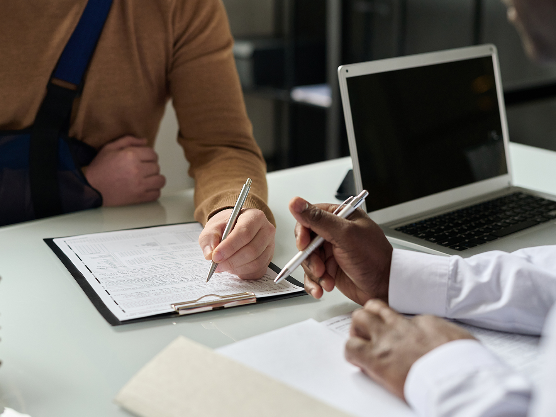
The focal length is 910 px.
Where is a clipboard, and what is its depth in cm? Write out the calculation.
Pixel: (181, 305)
Edges: (74, 279), (303, 294)
Size in pixels = sqrt((303 - 74)^2 + (294 - 279)^2) = 229 px
Physical size ≈ 23.4 cm
Depth = focal length * physical size / size in pixels = 910 * 23.4 / 229 = 93.0 cm
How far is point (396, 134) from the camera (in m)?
1.16
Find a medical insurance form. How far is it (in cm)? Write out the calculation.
Pixel: (152, 269)
Edges: (56, 254), (301, 287)
Size in pixels = sqrt((301 - 56)^2 + (287 - 254)^2) = 247 px
Physical size ≈ 27.2 cm
Depth = focal length * physical size / size in pixels = 910 * 27.2 / 247 = 100.2 cm
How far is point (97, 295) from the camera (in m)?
0.94
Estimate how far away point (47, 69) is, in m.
1.25
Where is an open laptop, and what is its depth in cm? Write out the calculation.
Pixel: (443, 156)
Edges: (363, 62), (521, 247)
Size in pixels = sqrt((521 - 363)^2 + (247 - 62)^2) = 243 px
Physical size ≈ 31.8 cm
Depth = focal length * physical size / size in pixels = 910 * 31.8 / 243 = 119.1 cm
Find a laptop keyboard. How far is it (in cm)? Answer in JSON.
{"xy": [487, 220], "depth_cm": 117.6}
